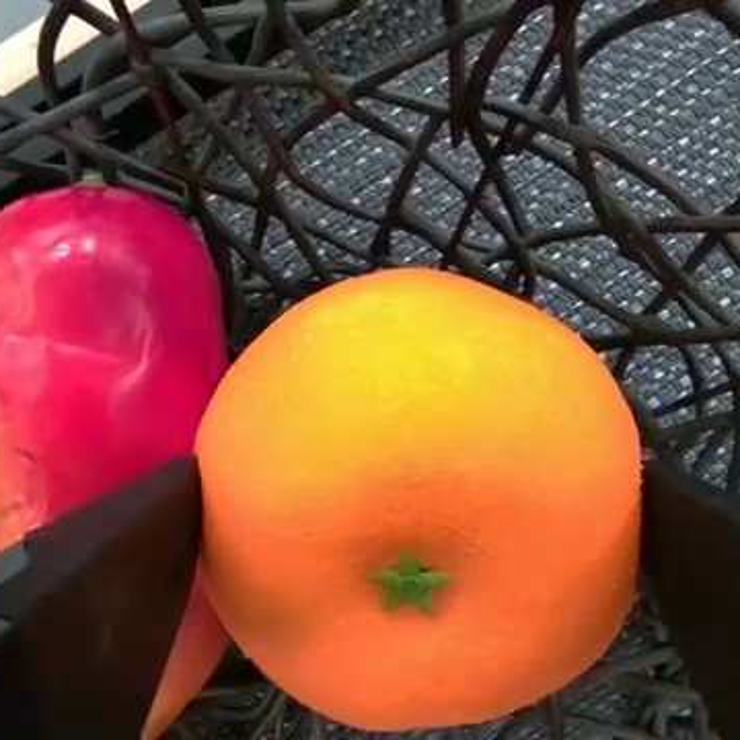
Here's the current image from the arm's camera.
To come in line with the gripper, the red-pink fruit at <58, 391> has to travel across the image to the right.
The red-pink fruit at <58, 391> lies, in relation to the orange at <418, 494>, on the left side of it in the image.
